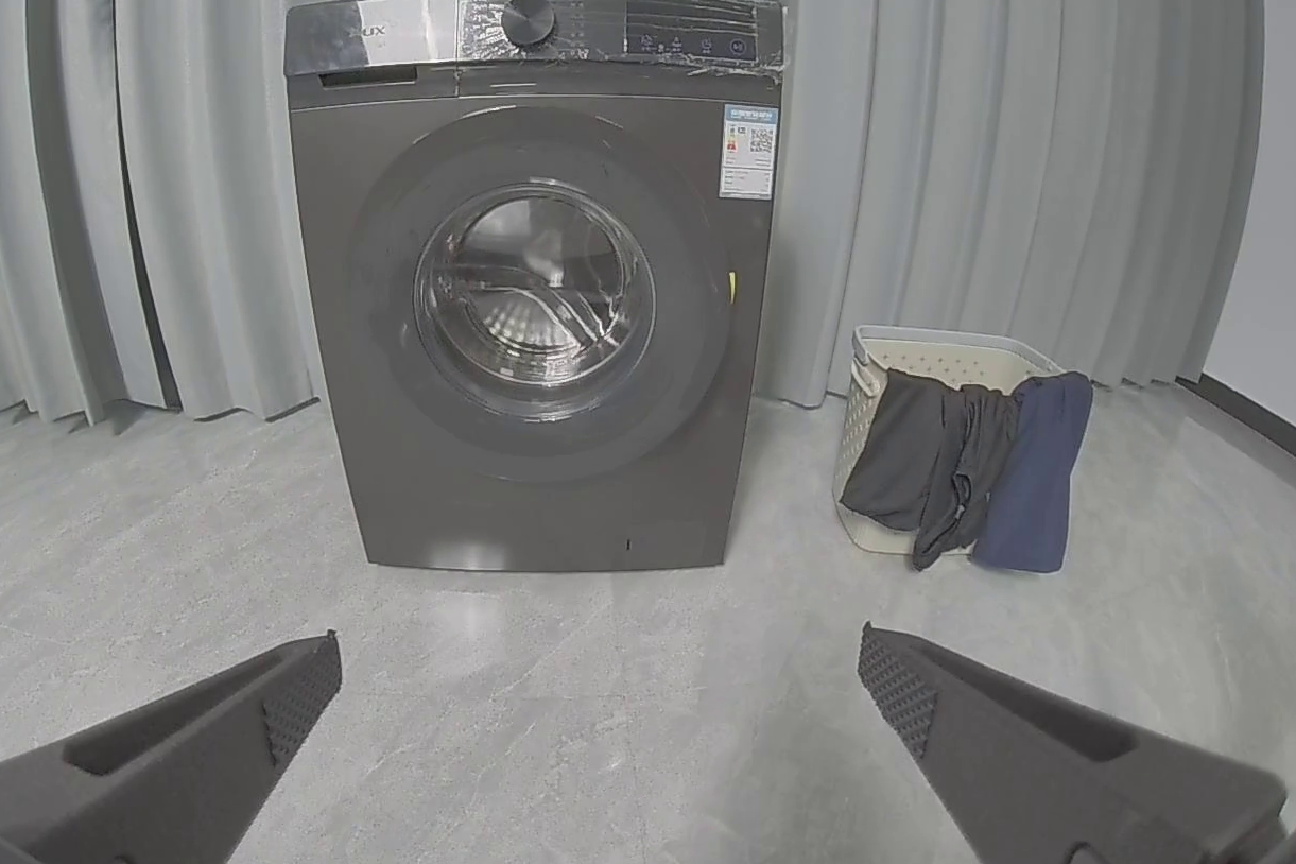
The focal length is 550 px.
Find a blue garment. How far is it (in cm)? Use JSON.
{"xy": [1024, 532], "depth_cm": 72.9}
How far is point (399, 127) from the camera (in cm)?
58.9
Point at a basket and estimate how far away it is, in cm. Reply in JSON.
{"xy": [953, 357], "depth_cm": 96.2}
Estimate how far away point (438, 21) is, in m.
0.54
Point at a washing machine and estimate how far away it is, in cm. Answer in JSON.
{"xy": [536, 175], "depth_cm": 61.9}
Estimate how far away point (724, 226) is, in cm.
64.7
